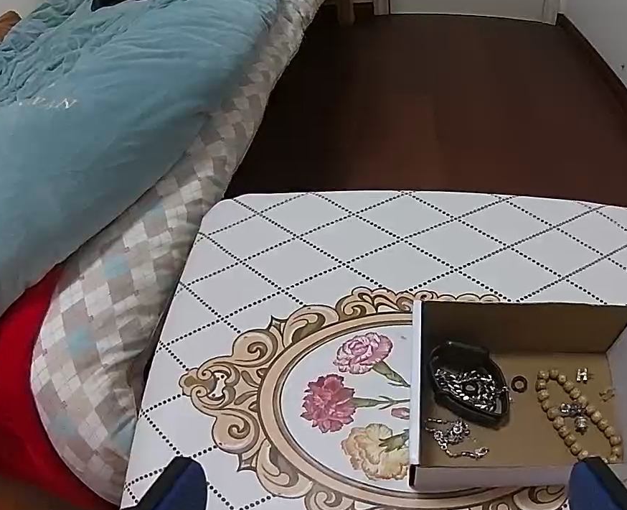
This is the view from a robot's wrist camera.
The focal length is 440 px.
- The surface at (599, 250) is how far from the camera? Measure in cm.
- 38.8 cm
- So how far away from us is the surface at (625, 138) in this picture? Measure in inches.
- 47.0 in
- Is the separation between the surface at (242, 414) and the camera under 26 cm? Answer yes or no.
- No
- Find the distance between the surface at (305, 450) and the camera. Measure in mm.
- 316 mm
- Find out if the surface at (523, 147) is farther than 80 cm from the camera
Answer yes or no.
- Yes
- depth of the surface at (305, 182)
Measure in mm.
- 1214 mm
